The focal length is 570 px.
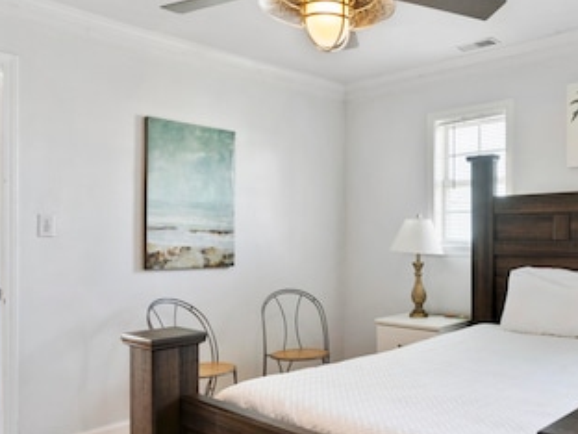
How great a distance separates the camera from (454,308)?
3993 mm

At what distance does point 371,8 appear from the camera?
6.63 ft

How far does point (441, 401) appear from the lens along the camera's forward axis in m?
1.81

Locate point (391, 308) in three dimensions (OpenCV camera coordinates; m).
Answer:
(0.83, 0.73, 4.42)

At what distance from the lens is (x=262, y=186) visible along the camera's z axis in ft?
14.3

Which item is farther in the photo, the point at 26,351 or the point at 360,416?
the point at 26,351

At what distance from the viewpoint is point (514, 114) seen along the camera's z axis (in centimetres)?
368

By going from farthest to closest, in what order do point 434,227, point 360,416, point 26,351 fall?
point 434,227, point 26,351, point 360,416

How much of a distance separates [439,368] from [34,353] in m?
2.22

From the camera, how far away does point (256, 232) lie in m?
4.31

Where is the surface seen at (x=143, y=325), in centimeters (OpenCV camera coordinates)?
(-86, 68, 374)

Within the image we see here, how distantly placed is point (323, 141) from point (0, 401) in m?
2.79

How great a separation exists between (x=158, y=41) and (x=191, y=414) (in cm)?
253

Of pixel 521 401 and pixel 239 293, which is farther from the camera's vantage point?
pixel 239 293

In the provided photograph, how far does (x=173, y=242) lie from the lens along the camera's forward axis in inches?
152

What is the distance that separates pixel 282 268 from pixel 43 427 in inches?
72.3

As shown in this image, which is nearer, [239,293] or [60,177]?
[60,177]

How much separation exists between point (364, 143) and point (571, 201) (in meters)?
1.92

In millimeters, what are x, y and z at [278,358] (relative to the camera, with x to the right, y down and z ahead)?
(-49, 973, 3941)

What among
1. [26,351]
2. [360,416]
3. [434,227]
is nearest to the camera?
[360,416]

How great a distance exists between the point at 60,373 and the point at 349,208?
96.5 inches

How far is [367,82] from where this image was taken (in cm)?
466

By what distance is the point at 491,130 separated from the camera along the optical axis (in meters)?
3.86
